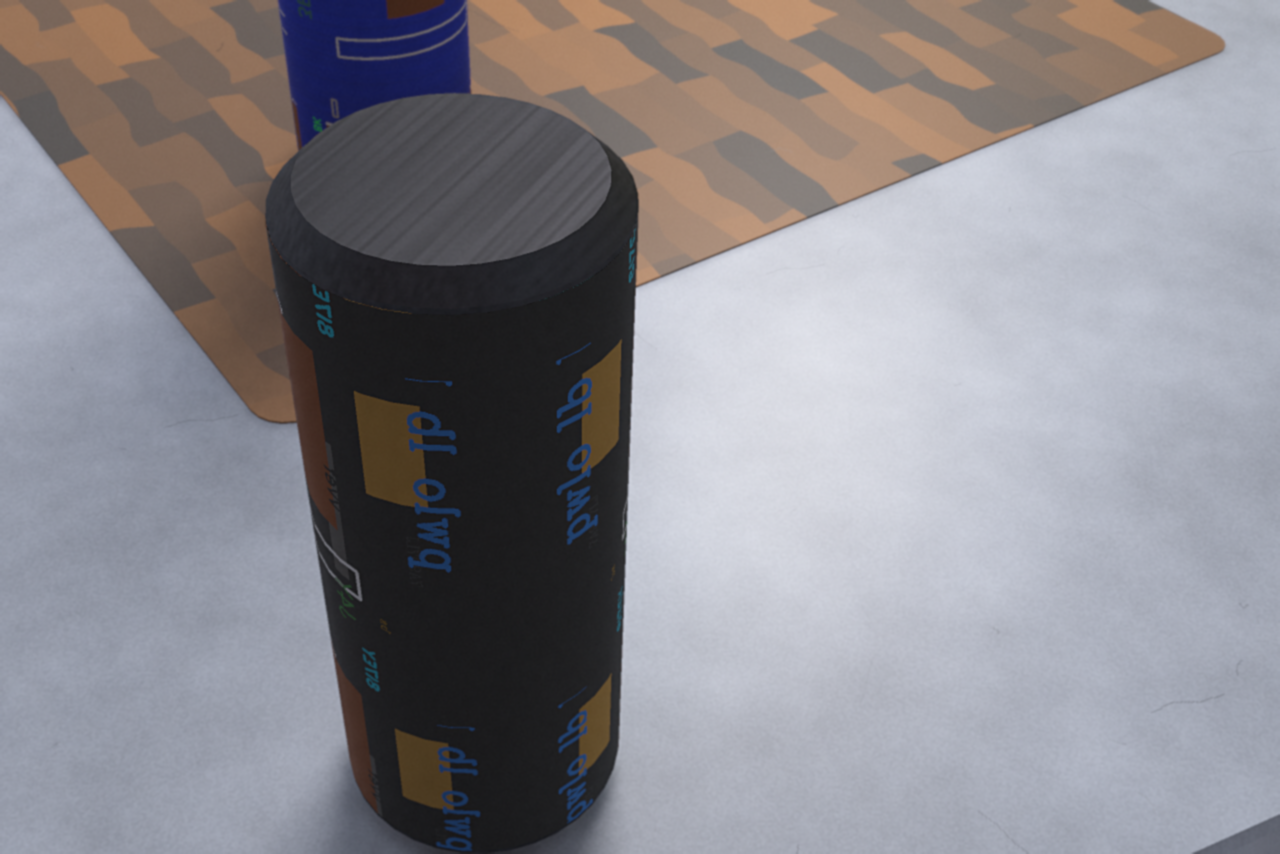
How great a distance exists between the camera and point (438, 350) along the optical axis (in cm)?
20.2

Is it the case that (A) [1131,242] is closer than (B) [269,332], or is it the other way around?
(B) [269,332]

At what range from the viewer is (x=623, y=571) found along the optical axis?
26.3cm

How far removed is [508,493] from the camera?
0.22 metres

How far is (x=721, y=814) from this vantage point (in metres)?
0.29

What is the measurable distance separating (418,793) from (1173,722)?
156 millimetres

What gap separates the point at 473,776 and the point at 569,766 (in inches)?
0.73

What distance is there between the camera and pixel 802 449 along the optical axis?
37.3 centimetres

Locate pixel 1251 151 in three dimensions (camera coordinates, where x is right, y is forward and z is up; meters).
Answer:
(0.196, 0.487, 0.088)

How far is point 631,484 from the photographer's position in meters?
0.36

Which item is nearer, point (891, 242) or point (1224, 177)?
point (891, 242)

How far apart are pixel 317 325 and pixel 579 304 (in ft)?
0.12

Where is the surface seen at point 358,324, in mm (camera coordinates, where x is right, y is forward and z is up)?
(-37, 202, 14)

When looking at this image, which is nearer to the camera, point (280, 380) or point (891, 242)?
point (280, 380)

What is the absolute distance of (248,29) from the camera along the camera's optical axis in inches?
20.67

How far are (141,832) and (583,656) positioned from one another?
0.319 ft

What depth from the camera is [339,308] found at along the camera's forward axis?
202mm
